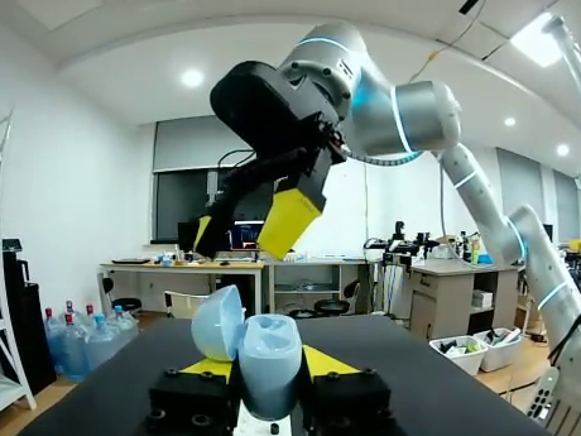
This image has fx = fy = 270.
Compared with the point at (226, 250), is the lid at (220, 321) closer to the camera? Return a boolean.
true
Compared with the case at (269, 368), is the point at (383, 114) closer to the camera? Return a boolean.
false
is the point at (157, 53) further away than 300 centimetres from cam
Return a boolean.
false
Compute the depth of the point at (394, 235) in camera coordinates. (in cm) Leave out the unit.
224.4
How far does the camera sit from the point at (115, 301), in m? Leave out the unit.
1.976
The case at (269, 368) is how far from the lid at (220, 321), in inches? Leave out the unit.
1.0
